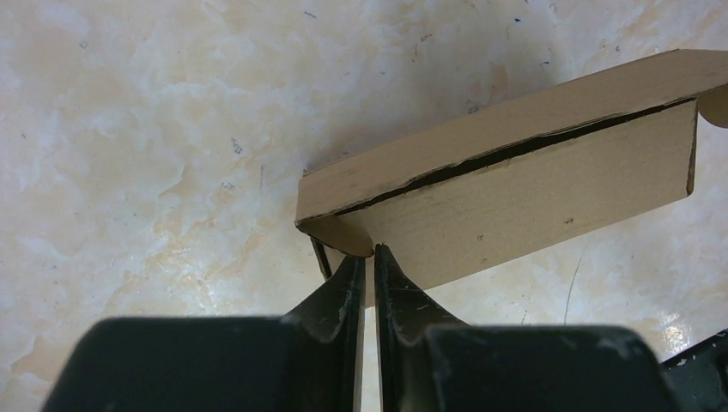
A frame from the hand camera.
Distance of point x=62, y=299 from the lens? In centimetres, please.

23.3 cm

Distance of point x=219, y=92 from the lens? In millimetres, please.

222 mm

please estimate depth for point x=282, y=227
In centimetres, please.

24.4 cm

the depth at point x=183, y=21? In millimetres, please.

211 mm

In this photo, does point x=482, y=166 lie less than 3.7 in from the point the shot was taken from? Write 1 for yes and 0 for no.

0

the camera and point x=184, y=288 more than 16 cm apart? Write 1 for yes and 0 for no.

1

